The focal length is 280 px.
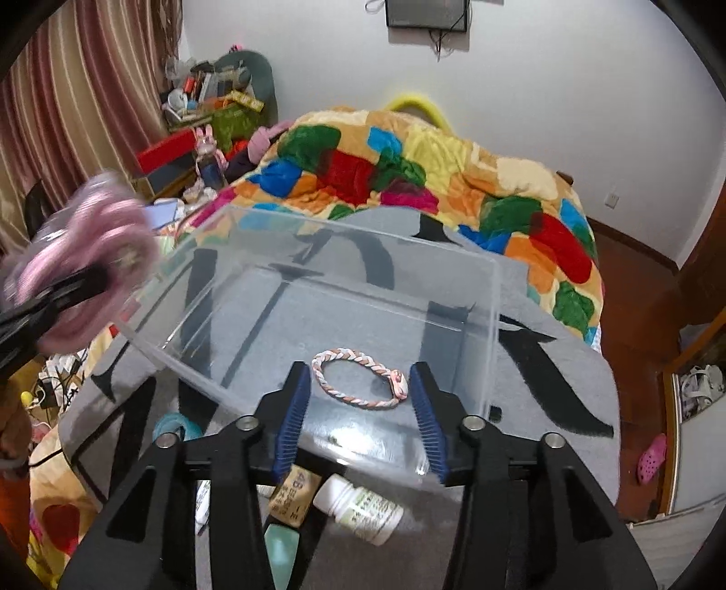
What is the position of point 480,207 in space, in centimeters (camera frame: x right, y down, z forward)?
(29.8, -22.6, 59.8)

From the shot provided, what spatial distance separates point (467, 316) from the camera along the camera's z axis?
238mm

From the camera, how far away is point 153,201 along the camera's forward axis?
2.906 ft

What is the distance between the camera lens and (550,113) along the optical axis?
94.9cm

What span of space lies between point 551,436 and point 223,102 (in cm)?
185.3

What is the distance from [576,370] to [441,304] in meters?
0.15

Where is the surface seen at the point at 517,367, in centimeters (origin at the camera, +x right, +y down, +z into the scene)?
(13.8, 5.7, 20.6)

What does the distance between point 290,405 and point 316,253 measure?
181mm

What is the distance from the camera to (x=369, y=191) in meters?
0.64

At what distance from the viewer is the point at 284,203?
0.58 m

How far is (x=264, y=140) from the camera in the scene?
804 millimetres

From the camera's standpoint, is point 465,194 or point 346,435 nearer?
point 346,435

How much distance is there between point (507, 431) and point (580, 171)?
172.3 centimetres

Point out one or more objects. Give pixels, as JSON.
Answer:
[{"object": "clear plastic box", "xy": [492, 318]}, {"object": "braided pink-and-white bracelet", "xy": [359, 379]}]

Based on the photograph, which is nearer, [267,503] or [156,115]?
[267,503]

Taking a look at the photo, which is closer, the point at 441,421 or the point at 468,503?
the point at 468,503

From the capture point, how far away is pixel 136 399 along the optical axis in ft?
0.62

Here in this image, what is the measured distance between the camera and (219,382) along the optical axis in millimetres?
206
